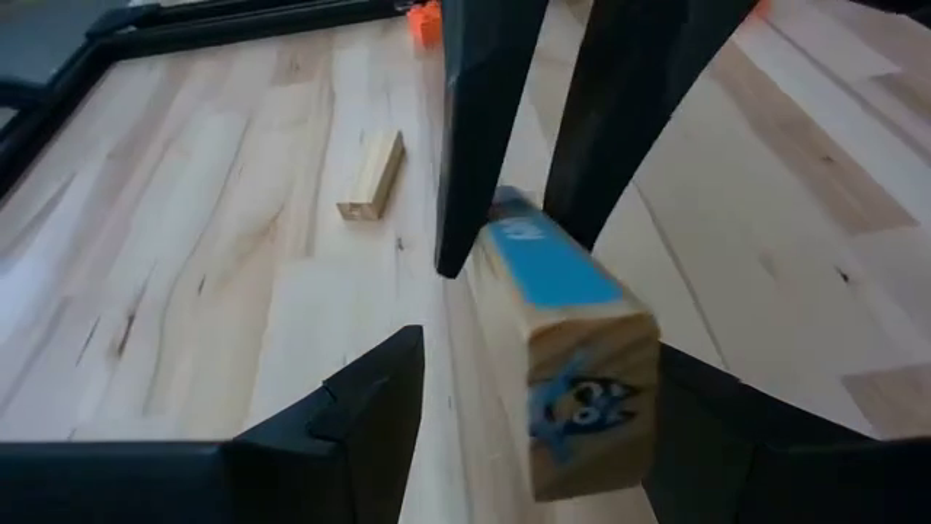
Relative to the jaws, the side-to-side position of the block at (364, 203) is 7.7 cm to the left.
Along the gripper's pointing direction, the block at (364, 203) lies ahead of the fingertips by 19.4 cm.
